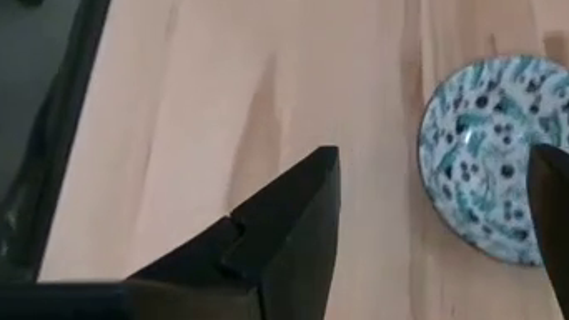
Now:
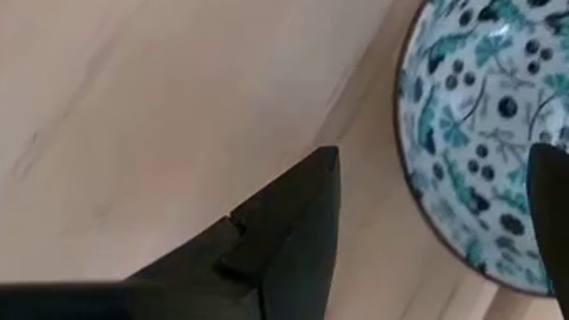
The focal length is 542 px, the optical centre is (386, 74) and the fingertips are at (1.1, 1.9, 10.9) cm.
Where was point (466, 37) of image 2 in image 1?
[457, 147]
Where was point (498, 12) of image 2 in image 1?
[465, 123]
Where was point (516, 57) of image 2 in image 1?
[492, 140]
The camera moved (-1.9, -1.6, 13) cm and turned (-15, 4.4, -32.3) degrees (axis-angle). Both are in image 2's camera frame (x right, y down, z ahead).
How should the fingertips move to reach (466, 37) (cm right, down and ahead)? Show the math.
In image 1: (457, 147)
Lens distortion: small
With the camera's turn undone = (457, 147) rotated by (15, -4.4, 32.3) degrees = (406, 27)
Disparity in x = 406 − 466 = -60 px
Pixels from centre = 406 − 386 = 20 px
Depth = (focal length × move right − pixels from centre × move ahead) ÷ disparity = (542 × (-1.9) − 20 × 13) ÷ (-60) = (-1029.8 − 260) ÷ (-60) = -1289.8 ÷ (-60) = 21.5 cm
Right of the camera = (x − centre x) × depth ÷ focal length = (466 − 386) × 21.5 ÷ 542 = 3.2 cm
Down from the camera = (y − centre y) × depth ÷ focal length = (37 − 74) × 21.5 ÷ 542 = -1.5 cm
From the fingertips = (right, down, depth) − fingertips = (3.2, -1.5, 21.5) − (1.1, 1.9, 10.9) = (2.1, -3.4, 10.6) cm
If I closed now, would that point be between the fingertips? no
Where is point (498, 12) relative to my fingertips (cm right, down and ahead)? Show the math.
In image 1: (465, 123)
Lens distortion: small
With the camera's turn undone = (465, 123) rotated by (15, -4.4, 32.3) degrees = (426, 11)
Disparity in x = 426 − 498 = -72 px
Pixels from centre = 426 − 386 = 40 px
Depth = (focal length × move right − pixels from centre × move ahead) ÷ disparity = (542 × (-1.9) − 40 × 13) ÷ (-72) = (-1029.8 − 520) ÷ (-72) = -1549.8 ÷ (-72) = 21.5 cm
Right of the camera = (x − centre x) × depth ÷ focal length = (498 − 386) × 21.5 ÷ 542 = 4.4 cm
Down from the camera = (y − centre y) × depth ÷ focal length = (12 − 74) × 21.5 ÷ 542 = -2.5 cm
From the fingertips = (right, down, depth) − fingertips = (4.4, -2.5, 21.5) − (1.1, 1.9, 10.9) = (3.3, -4.4, 10.6) cm
If I closed now, would that point be between the fingertips? no
